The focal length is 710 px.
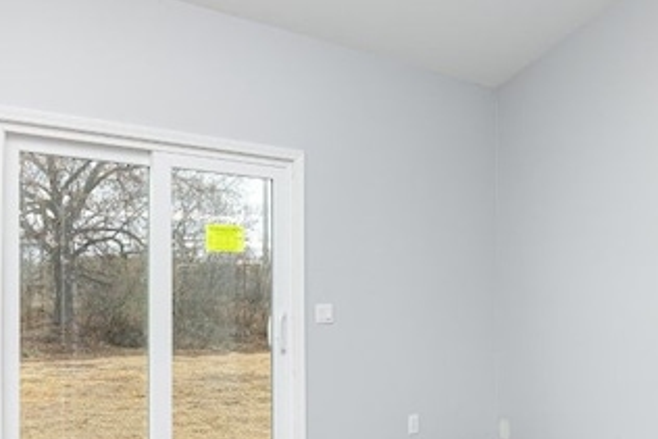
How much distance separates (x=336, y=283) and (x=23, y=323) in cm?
170

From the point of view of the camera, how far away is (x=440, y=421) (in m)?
4.88

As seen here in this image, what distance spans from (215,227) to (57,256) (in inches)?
32.6

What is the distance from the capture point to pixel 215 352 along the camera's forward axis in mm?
4166

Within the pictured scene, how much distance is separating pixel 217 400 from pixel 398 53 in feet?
8.24

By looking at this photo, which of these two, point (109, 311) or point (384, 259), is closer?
point (109, 311)

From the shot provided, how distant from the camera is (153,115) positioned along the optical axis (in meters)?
4.00

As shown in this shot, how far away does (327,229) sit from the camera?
14.8ft

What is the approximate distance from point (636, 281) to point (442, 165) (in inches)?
63.2

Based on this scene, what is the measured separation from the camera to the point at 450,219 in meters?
5.07

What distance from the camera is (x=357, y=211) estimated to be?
4.64 m

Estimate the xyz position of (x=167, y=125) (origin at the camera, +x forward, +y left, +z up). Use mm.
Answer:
(4038, 822, 479)

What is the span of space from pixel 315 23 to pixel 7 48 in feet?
5.35

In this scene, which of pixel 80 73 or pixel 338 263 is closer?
pixel 80 73

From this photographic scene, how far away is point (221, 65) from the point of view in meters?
4.24

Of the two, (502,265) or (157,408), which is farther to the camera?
(502,265)

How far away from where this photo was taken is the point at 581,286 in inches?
179

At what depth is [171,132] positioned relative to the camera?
13.3 feet

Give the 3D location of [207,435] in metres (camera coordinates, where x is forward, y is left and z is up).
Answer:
(4.10, 0.68, -1.24)

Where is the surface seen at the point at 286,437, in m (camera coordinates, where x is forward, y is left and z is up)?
(4.26, 0.25, -1.32)

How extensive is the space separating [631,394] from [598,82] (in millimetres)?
2065
